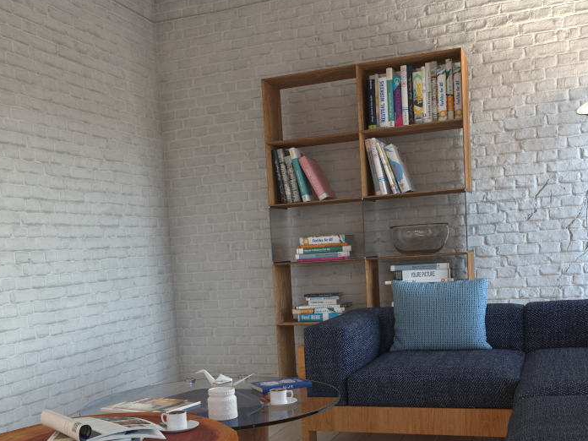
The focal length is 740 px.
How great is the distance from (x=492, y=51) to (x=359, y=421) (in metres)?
2.78

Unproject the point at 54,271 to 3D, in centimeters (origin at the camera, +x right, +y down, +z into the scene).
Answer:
(-146, 31, 443)

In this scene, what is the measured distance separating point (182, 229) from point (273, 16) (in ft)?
5.59

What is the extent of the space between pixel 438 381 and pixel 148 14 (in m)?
3.80

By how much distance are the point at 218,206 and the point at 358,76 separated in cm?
149

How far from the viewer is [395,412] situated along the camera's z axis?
3.44 meters

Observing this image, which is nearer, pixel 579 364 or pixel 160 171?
pixel 579 364

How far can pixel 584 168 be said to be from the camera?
193 inches

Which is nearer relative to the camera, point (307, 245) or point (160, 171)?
point (307, 245)

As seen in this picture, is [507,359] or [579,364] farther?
[507,359]

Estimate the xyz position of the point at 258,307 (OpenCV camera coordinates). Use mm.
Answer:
(-267, 667, 5602)

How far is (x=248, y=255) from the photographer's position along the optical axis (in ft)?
18.5

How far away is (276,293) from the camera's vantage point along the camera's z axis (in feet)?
16.9

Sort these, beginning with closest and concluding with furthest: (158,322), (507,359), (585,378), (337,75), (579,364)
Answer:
(585,378)
(579,364)
(507,359)
(337,75)
(158,322)

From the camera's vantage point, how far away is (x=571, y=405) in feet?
8.14

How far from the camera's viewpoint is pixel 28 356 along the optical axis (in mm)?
4113

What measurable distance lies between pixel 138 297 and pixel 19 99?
5.47 feet

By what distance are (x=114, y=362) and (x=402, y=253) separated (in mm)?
2093

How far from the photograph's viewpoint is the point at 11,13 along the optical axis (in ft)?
14.2

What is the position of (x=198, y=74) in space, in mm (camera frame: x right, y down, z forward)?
(-727, -1094, 5798)

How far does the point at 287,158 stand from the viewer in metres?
5.22

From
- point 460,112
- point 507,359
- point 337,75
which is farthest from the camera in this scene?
point 337,75

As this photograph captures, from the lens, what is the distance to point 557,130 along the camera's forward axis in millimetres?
4957
